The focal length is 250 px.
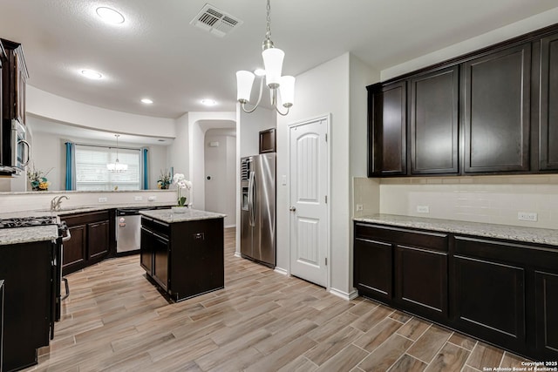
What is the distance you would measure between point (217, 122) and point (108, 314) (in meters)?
4.00

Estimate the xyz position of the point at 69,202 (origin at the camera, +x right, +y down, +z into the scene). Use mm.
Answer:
(-3668, 290, 4445)

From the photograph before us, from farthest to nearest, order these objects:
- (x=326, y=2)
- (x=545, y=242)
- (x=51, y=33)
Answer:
(x=51, y=33)
(x=326, y=2)
(x=545, y=242)

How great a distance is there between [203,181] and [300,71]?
3.16m

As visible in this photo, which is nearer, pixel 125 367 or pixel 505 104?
pixel 125 367

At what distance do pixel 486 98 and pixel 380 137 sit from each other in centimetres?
104

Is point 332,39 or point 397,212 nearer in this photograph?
point 332,39

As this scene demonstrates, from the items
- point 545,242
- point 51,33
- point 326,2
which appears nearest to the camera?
point 545,242

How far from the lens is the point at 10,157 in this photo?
7.14ft

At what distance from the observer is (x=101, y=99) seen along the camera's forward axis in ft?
14.7

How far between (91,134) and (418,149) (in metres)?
7.34

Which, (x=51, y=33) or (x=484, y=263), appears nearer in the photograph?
(x=484, y=263)

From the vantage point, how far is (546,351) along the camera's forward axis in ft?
5.84

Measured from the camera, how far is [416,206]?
311 cm

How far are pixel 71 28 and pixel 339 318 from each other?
382 cm

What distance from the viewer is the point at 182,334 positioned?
2.21 metres

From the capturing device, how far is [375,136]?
317 centimetres

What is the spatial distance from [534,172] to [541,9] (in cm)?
144

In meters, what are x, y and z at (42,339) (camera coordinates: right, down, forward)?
(-1.73, 1.12, 1.86)

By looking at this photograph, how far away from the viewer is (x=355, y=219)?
9.63 ft

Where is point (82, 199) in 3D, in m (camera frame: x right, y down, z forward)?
(-3.58, 0.24, 4.63)

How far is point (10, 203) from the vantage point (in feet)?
11.9

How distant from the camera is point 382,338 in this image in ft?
7.05
